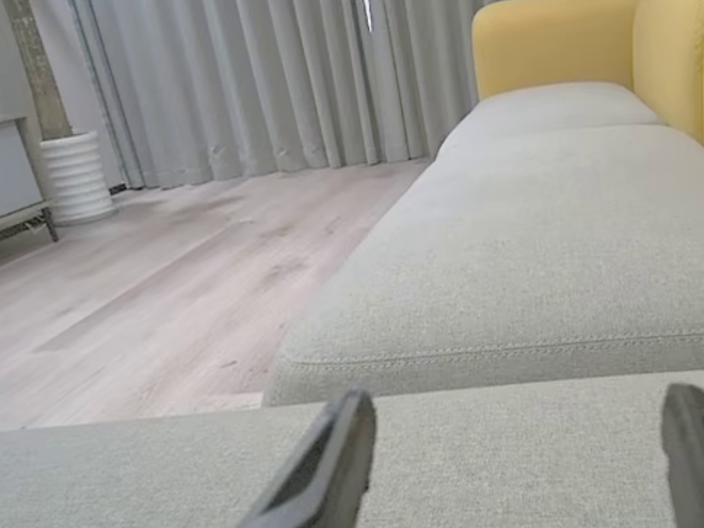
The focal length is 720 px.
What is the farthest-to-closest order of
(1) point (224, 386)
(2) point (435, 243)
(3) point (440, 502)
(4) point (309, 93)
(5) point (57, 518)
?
1. (4) point (309, 93)
2. (1) point (224, 386)
3. (2) point (435, 243)
4. (5) point (57, 518)
5. (3) point (440, 502)

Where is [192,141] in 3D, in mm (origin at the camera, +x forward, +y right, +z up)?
(4026, -784, 610)

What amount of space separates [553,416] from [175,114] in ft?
12.602

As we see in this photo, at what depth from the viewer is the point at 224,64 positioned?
3.876 meters

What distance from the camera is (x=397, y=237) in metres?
0.876

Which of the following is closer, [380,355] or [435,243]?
[380,355]

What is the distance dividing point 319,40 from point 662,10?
7.066 ft

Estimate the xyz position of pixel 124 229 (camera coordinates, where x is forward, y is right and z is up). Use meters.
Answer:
(3.166, -0.887, 0.126)

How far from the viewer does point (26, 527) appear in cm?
37.6

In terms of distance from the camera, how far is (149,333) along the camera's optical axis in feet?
6.088

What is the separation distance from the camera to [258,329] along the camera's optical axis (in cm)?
173.2

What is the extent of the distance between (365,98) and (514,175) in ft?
9.056

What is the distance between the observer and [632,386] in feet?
1.351

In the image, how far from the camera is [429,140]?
12.133ft

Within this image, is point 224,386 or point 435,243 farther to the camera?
point 224,386

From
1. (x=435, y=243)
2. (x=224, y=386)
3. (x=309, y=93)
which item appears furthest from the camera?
(x=309, y=93)

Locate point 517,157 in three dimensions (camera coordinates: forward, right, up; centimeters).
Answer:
(119.6, 27.4, 17.8)

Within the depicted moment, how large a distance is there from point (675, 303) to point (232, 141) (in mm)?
3576

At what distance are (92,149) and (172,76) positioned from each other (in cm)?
73.6

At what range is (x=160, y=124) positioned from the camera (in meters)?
4.035

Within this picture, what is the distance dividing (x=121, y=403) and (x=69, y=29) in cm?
295.8

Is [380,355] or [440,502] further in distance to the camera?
[380,355]

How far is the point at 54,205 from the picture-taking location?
3317 mm
